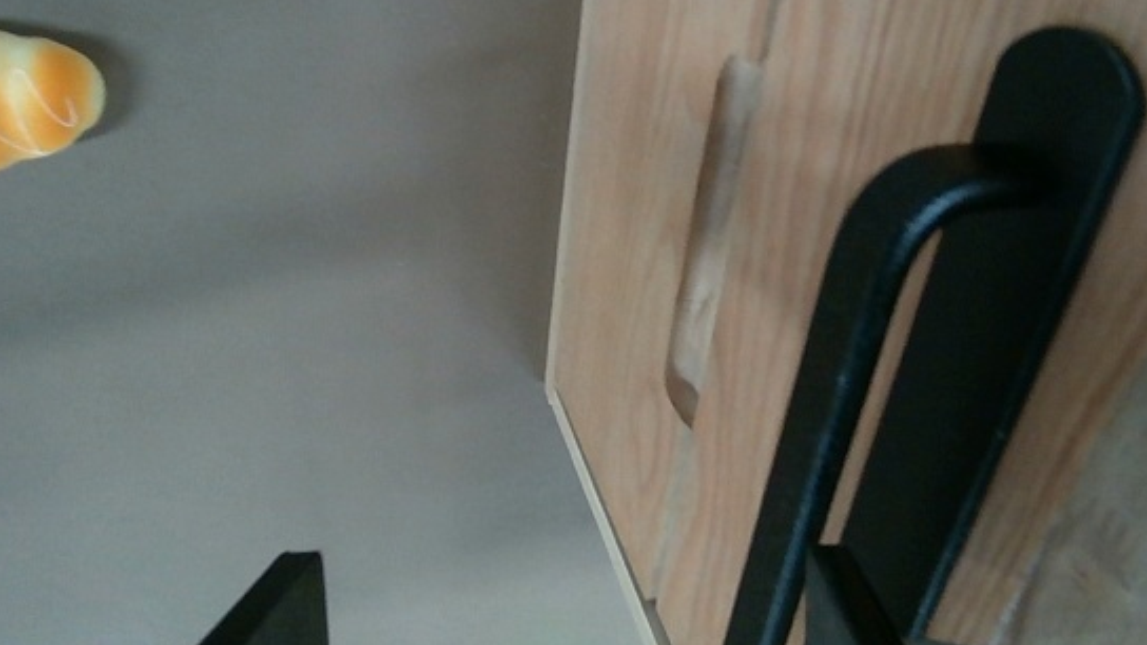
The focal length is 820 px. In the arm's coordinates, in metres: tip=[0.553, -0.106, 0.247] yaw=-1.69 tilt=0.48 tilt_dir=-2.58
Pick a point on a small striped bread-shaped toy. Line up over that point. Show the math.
Small striped bread-shaped toy: at (17, 95)
Where the gripper would land: (418, 115)
Gap right in the image ≈ -0.138 m
Gap up in the image ≈ 0.034 m
Image right, in the arm's axes = (cos(yaw), sin(yaw)) = (cos(-1.69), sin(-1.69)) = (-0.119, -0.993)
Image up, in the arm's axes = (-sin(yaw), cos(yaw)) = (0.993, -0.119)
Move = gap right × image right + gap up × image up = -0.138 × (-0.119, -0.993) + 0.034 × (0.993, -0.119) = (0.050, 0.133) m
New position = tip + move = (0.553, -0.106) + (0.050, 0.133) = (0.603, 0.027) m
Length of the move = √(0.050² + 0.133²) = 0.142 m
Lined up before moving (within 0.02 m)? 0.142 ≥ 0.02, so no
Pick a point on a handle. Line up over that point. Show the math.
Handle: at (1025, 194)
Where the gripper would land: (418, 115)
Gap right in the image ≈ 0.075 m
Gap up in the image ≈ 0.069 m (measured in the arm's xy plane; from this camera angle, the point appears below the landing spot)
Image right, in the arm's axes = (cos(yaw), sin(yaw)) = (cos(-1.69), sin(-1.69)) = (-0.119, -0.993)
Image up, in the arm's axes = (-sin(yaw), cos(yaw)) = (0.993, -0.119)
Move = gap right × image right + gap up × image up = 0.075 × (-0.119, -0.993) + 0.069 × (0.993, -0.119) = (0.060, -0.083) m
New position = tip + move = (0.553, -0.106) + (0.060, -0.083) = (0.613, -0.189) m
Length of the move = √(0.060² + (-0.083)²) = 0.102 m
Lined up before moving (within 0.02 m)? 0.102 ≥ 0.02, so no
